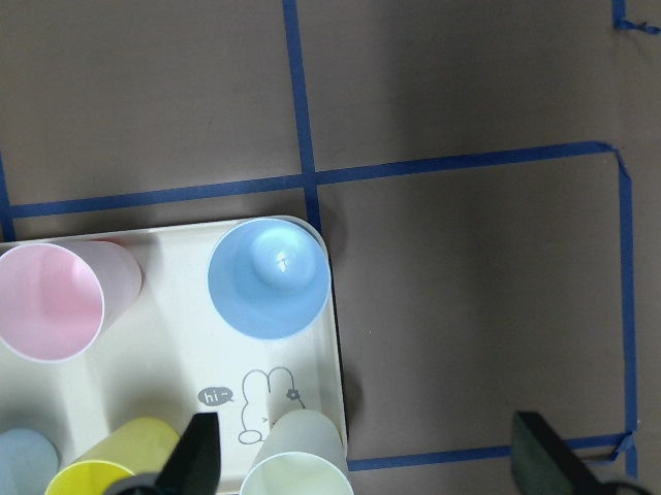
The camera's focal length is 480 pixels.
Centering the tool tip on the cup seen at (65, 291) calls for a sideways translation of 21 centimeters to the left.
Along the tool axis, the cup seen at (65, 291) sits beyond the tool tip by 20 centimeters.
